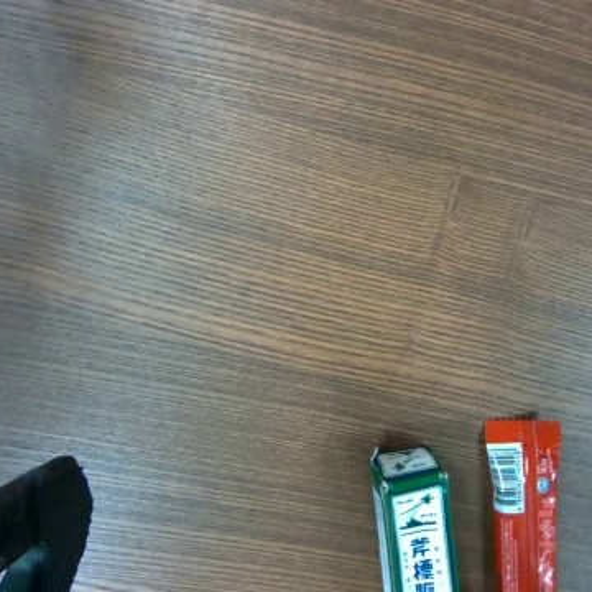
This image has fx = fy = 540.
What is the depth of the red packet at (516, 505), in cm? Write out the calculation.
Physical size ≈ 3.0 cm
Edge pixels: (494, 505), (556, 505)
Size in pixels = 556 - 494 = 62 px
Distance from the camera = focal length × physical size / size in pixels = 540 × 3.0 / 62 = 26.1 cm
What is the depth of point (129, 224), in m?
0.225
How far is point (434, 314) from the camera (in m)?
0.243
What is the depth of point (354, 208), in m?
0.234
